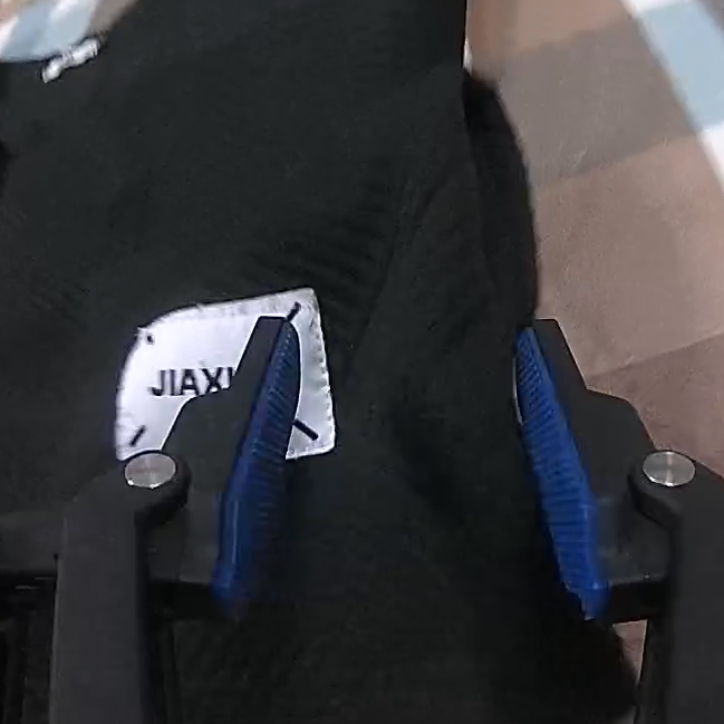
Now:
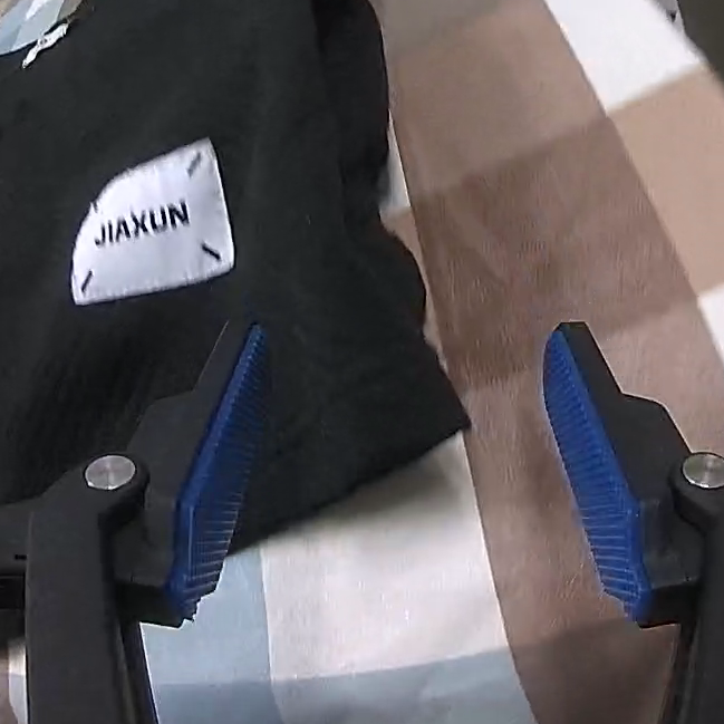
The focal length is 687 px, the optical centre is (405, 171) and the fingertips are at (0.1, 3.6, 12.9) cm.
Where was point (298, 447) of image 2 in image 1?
[414, 662]
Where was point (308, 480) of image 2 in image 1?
[421, 699]
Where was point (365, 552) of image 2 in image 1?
out of view
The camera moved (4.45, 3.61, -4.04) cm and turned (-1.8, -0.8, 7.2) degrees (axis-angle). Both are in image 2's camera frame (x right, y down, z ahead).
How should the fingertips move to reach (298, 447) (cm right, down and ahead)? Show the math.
Match in image 1: (414, 662)
Lens distortion: too large to triangulate
Estimated depth ≈ 16.9 cm
Right of the camera ≈ -2.8 cm
Down from the camera ≈ 7.3 cm
Offset = (right, down, depth) − fingertips = (-2.8, 7.3, 16.9) − (0.1, 3.6, 12.9) = (-2.9, 3.7, 4.0) cm
Between the fingers? no
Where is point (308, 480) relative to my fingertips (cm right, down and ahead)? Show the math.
Match in image 1: (421, 699)
Lens distortion: too large to triangulate
Estimated depth ≈ 16.3 cm
Right of the camera ≈ -2.5 cm
Down from the camera ≈ 8.0 cm
Offset = (right, down, depth) − fingertips = (-2.5, 8.0, 16.3) − (0.1, 3.6, 12.9) = (-2.6, 4.4, 3.4) cm
Between the fingers? no
